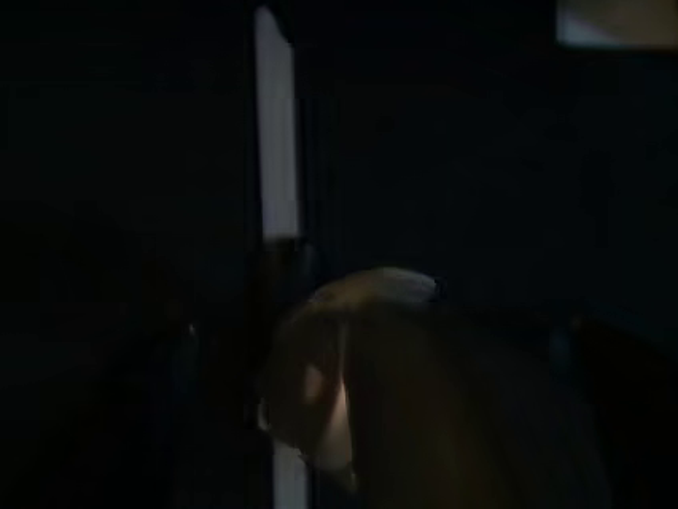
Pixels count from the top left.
Estimate the camera's range to point 296,248. Tell me briefly. Depth: 59.8 cm.
Range to point 191,155? Tell me briefly. Roughly 58.4 cm from the viewpoint.
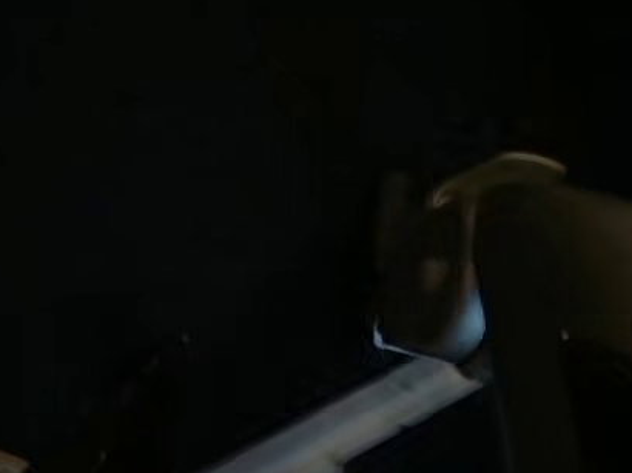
Estimate the camera's range to point 393,392. Tell me briefly. Depth: 58.6 cm.
Range to point 248,33? Tell me briefly. Roughly 56.1 cm from the viewpoint.
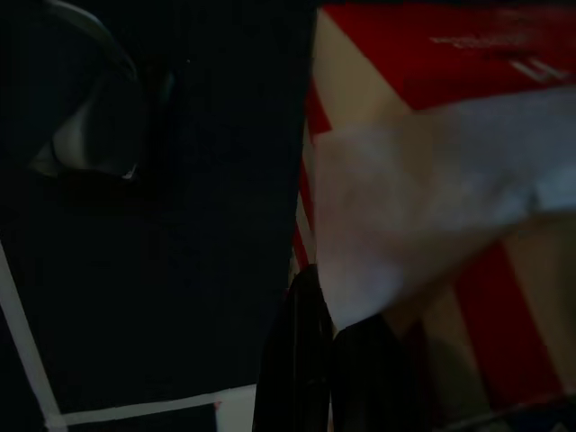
Estimate the camera's range to point 388,57. Tell me briefly. Depth: 10.1 cm.
Range to point 450,367? Tell me briefly. Roughly 7.9 cm from the viewpoint.
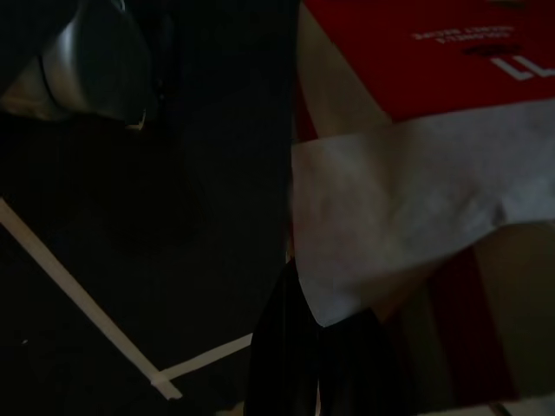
Estimate the camera's range to point 399,250. Tell me briefly. Depth: 6.7 cm.
Range to point 538,67? Tell me briefly. Roughly 8.8 cm from the viewpoint.
